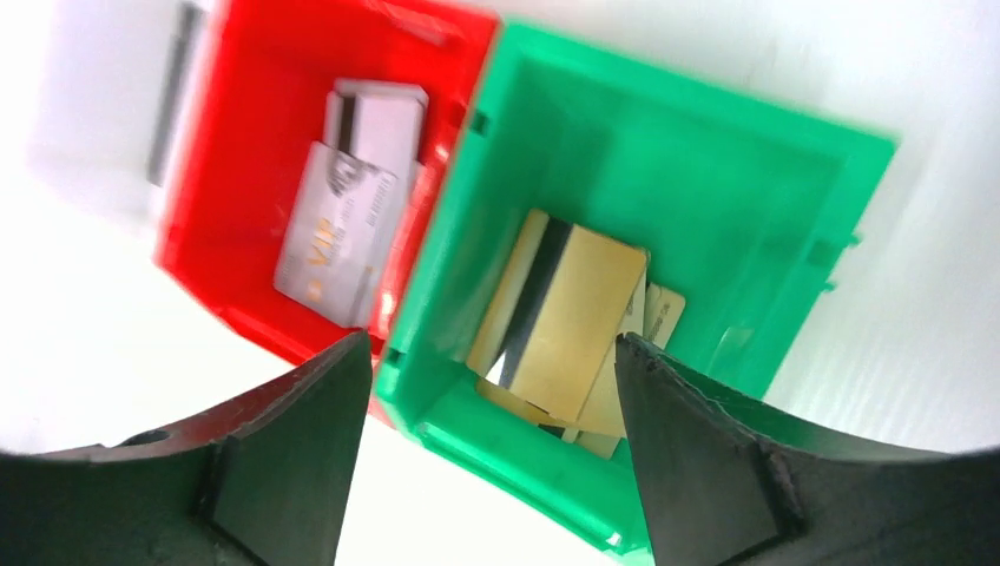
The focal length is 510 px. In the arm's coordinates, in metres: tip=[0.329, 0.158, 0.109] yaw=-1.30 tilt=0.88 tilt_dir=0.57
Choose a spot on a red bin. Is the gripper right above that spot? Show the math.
Red bin: at (296, 44)
Spot straight below the gripper: (558, 311)
Gap right in the image ≈ -0.112 m
Gap up in the image ≈ 0.120 m
Image right, in the arm's axes = (cos(yaw), sin(yaw)) = (cos(-1.30), sin(-1.30)) = (0.267, -0.964)
Image up, in the arm's axes = (-sin(yaw), cos(yaw)) = (0.964, 0.267)
Move = gap right · image right + gap up · image up = -0.112 · (0.267, -0.964) + 0.120 · (0.964, 0.267) = (0.086, 0.140) m
Goal = tip + move = (0.329, 0.158) + (0.086, 0.140) = (0.415, 0.298) m
Distance to move = √(0.086² + 0.140²) = 0.164 m
Lined up (within 0.02 m)? 0.164 ≥ 0.02, so no
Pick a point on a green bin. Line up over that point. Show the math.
Green bin: at (710, 176)
Spot straight below the gripper: (558, 311)
Gap right in the image ≈ 0.064 m
Gap up in the image ≈ 0.059 m
Image right, in the arm's axes = (cos(yaw), sin(yaw)) = (cos(-1.30), sin(-1.30)) = (0.267, -0.964)
Image up, in the arm's axes = (-sin(yaw), cos(yaw)) = (0.964, 0.267)
Move = gap right · image right + gap up · image up = 0.064 · (0.267, -0.964) + 0.059 · (0.964, 0.267) = (0.074, -0.046) m
Goal = tip + move = (0.329, 0.158) + (0.074, -0.046) = (0.403, 0.112) m
Distance to move = √(0.074² + (-0.046)²) = 0.087 m
Lined up already (within 0.02 m)? 0.087 ≥ 0.02, so no
